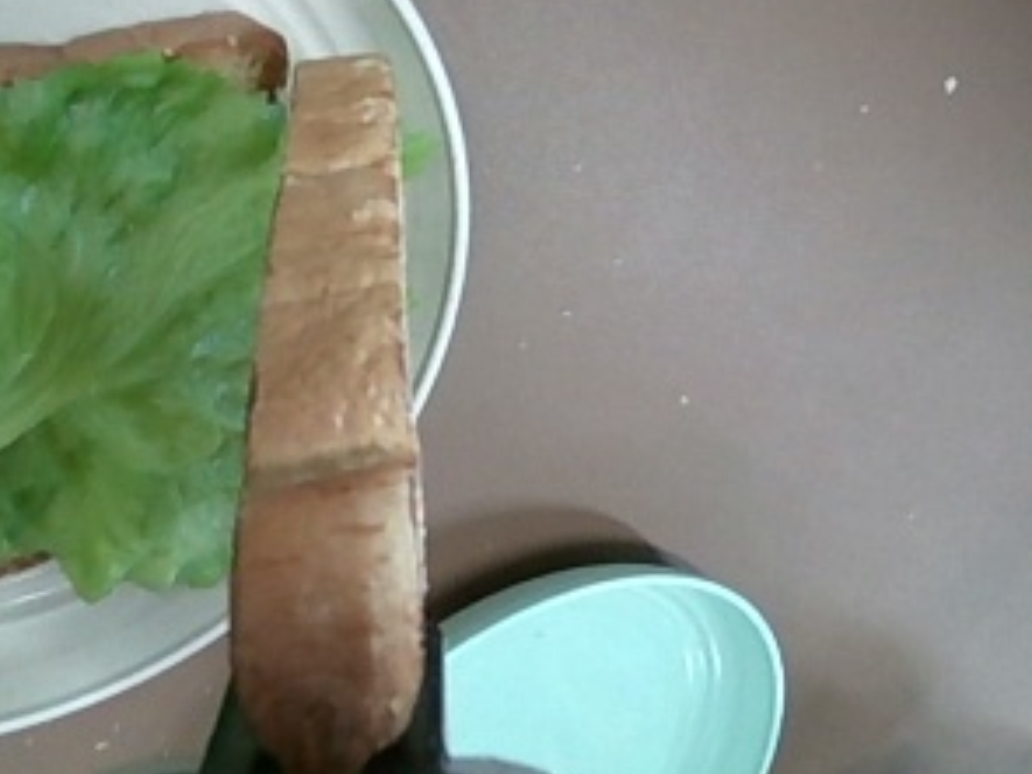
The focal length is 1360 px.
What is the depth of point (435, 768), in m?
0.126
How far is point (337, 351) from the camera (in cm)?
15.6
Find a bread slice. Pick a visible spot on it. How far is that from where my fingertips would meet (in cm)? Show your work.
Where the fingertips would meet: pixel (340, 703), depth ≈ 16.4 cm
Bread slice: pixel (330, 579), depth ≈ 13.2 cm
Ahead = object depth - fingertip depth = 13.2 - 16.4 = -3.2 cm
Right of the fingertips ≈ 0.1 cm
Down from the fingertips ≈ -2.4 cm
Distance = √(ahead² + right² + down²) = √((-3.2)² + 0.1² + (-2.4)²) = 4.0 cm
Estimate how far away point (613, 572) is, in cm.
39.5
